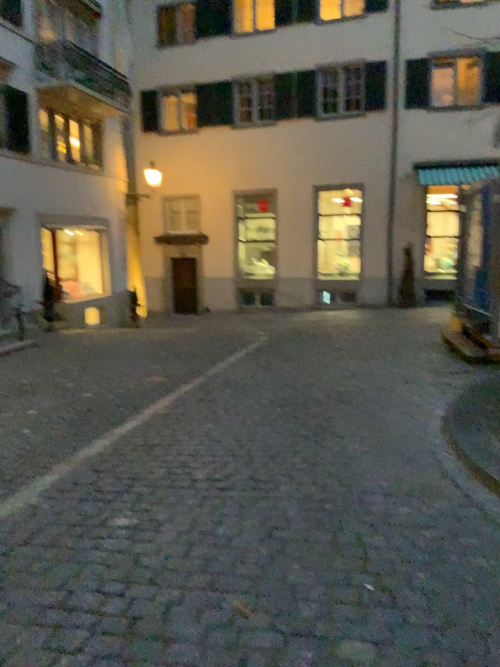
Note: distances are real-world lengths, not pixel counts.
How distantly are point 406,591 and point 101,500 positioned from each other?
1835 mm

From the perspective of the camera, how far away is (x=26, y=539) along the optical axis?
286 cm

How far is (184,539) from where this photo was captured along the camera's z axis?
281cm

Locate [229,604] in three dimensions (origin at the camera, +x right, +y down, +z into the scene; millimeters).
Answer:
(-80, 1127, 2248)

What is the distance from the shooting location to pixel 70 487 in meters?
3.54

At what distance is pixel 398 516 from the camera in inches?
118

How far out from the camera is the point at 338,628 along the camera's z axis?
210 centimetres

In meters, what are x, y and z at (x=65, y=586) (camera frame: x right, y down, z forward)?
(-0.80, 1.13, 2.42)

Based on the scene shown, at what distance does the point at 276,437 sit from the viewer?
439 centimetres

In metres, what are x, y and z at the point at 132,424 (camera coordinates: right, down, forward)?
(-1.03, 0.87, 4.92)

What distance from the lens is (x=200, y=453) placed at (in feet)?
13.5

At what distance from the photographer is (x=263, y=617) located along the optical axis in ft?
7.09

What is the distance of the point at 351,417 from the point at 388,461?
1.05 meters

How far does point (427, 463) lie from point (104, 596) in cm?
227

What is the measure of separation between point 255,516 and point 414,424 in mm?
1976

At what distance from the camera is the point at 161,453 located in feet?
13.6

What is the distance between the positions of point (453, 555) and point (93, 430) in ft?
10.5
